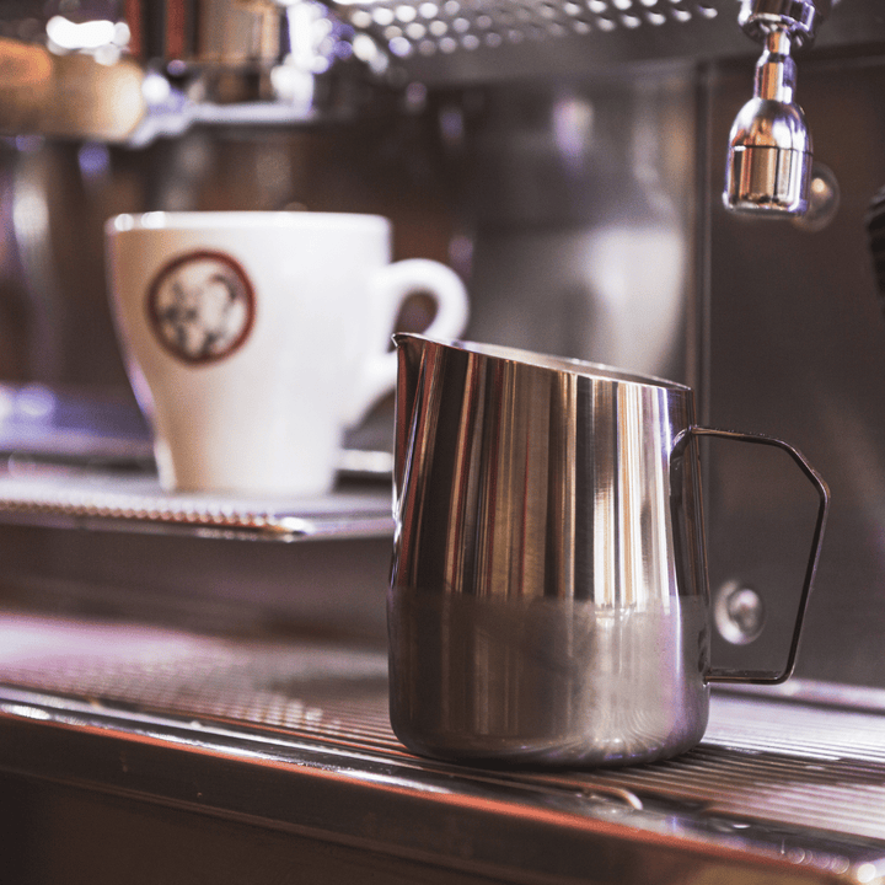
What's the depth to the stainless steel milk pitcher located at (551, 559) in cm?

48.0

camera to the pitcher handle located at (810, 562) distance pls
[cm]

50.2

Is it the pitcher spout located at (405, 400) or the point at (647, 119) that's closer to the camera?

pitcher spout located at (405, 400)

